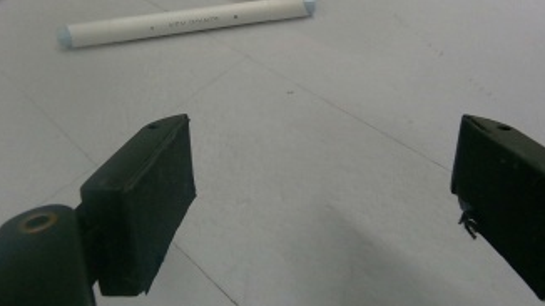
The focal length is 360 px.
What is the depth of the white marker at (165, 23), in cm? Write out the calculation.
Real size ≈ 14.8 cm
Endpoints: (59, 38), (314, 4)
Size in pixels = √((314 − 59)² + (38 − 4)²) = 257 px
Distance = focal length × real size / size in pixels = 360 × 14.8 / 257 = 20.7 cm
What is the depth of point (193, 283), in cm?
12.4
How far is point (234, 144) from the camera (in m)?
0.16
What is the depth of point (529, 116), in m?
0.17
